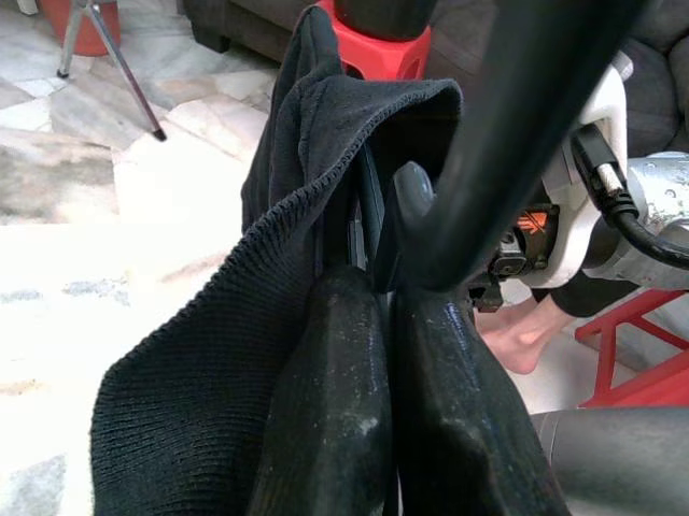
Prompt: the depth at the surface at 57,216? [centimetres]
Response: 98.0 centimeters

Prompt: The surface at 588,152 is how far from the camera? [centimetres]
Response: 16.0 centimeters

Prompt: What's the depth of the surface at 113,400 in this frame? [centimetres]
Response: 7.5 centimeters

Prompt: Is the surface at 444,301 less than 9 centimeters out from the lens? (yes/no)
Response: Yes

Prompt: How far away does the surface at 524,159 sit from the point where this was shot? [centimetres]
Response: 5.1 centimeters

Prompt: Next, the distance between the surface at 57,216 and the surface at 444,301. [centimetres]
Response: 113.3 centimeters

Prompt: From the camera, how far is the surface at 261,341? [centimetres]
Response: 8.3 centimeters

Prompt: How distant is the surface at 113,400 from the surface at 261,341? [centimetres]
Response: 2.7 centimeters

